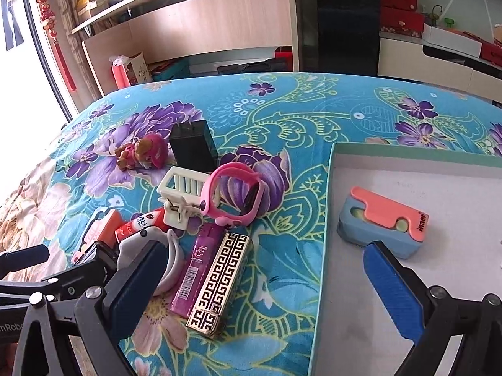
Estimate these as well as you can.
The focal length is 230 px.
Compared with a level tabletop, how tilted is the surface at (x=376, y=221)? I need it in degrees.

about 8 deg

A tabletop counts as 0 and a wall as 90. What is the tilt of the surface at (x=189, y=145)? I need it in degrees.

about 88 deg

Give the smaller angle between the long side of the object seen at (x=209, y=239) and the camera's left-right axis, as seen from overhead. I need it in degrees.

about 73 deg

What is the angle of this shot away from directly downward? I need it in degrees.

about 42 deg

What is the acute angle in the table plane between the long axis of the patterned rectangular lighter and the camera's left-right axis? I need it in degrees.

about 71 deg

